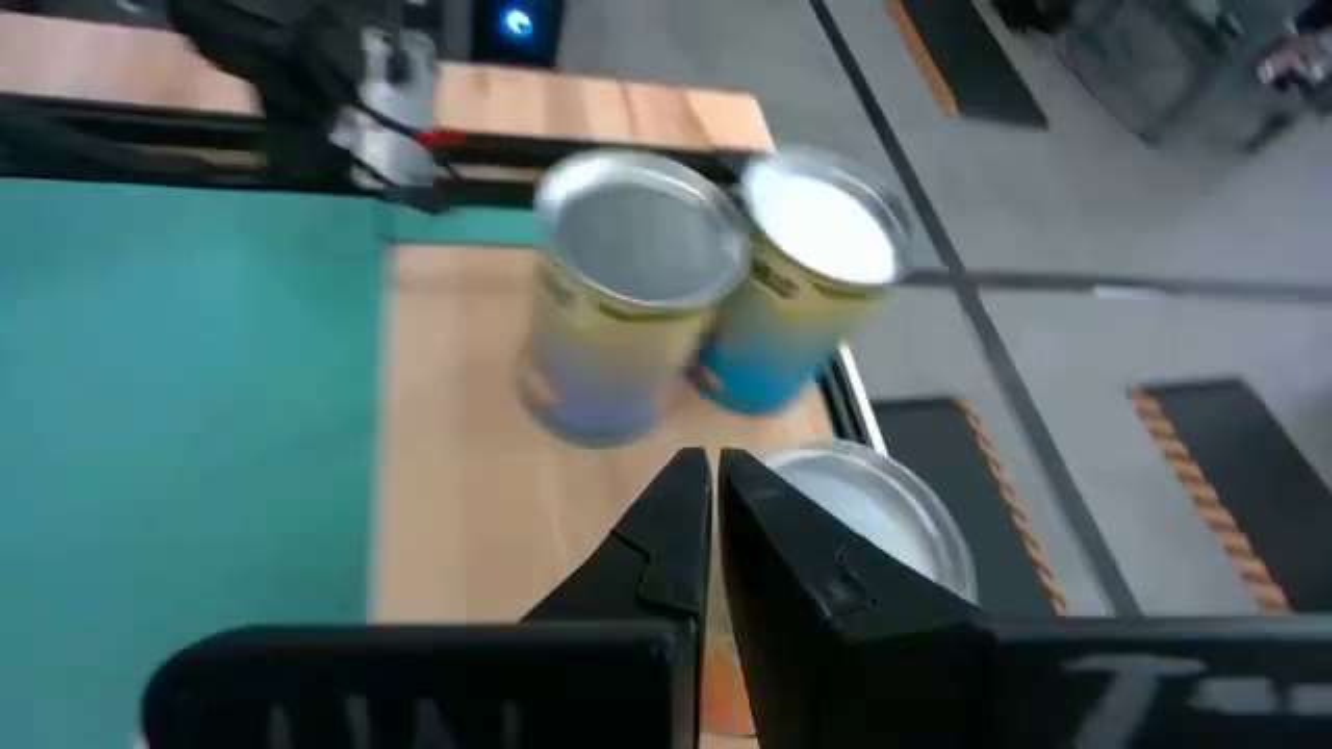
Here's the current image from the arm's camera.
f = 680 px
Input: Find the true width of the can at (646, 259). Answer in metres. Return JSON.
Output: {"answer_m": 0.060}
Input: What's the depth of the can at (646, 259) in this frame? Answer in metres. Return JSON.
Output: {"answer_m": 0.213}
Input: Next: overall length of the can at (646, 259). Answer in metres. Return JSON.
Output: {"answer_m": 0.114}
